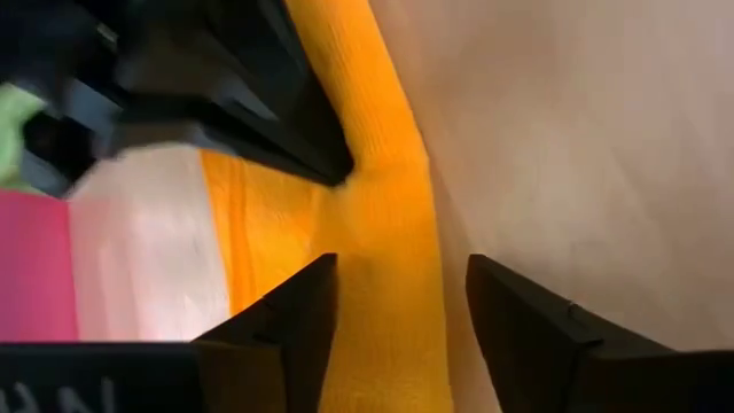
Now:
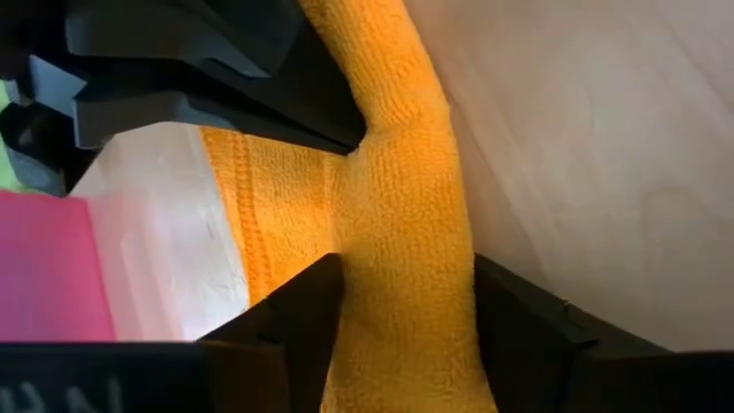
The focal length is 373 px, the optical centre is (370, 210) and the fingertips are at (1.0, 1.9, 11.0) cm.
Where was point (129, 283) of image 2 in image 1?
[103, 286]
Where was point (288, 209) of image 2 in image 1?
[277, 232]
